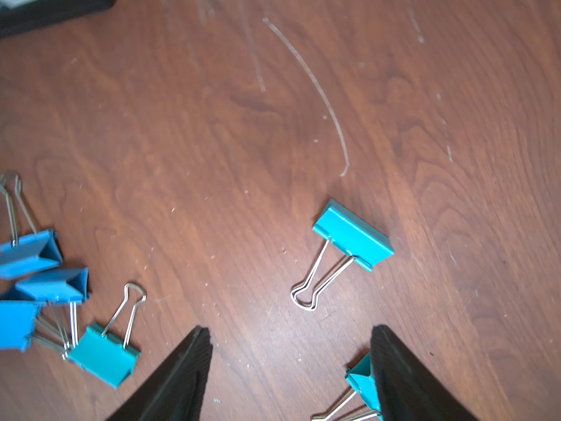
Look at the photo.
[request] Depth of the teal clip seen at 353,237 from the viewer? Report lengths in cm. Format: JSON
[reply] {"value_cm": 16.0}
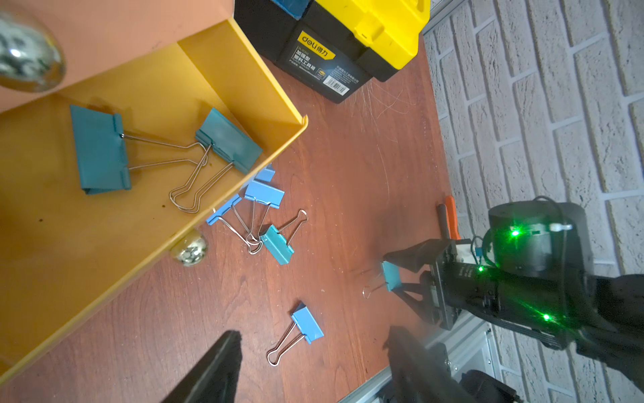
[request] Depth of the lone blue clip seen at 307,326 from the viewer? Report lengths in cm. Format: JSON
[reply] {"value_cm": 32.7}
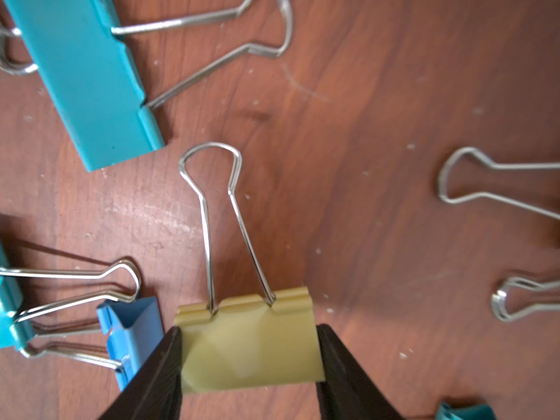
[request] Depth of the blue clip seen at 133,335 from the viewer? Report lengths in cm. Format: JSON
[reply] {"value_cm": 9.1}
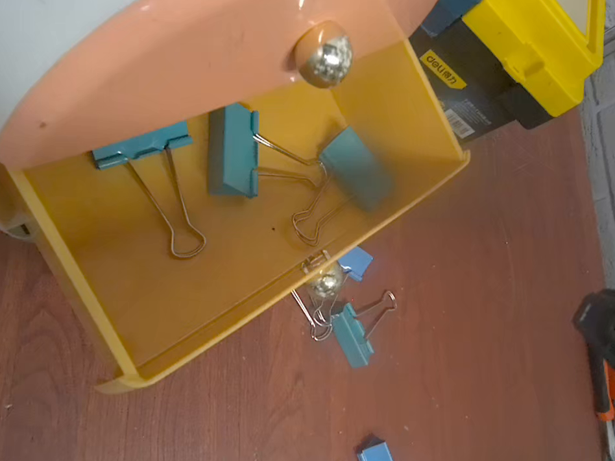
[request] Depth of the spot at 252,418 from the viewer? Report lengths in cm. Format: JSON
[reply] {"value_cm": 34.2}
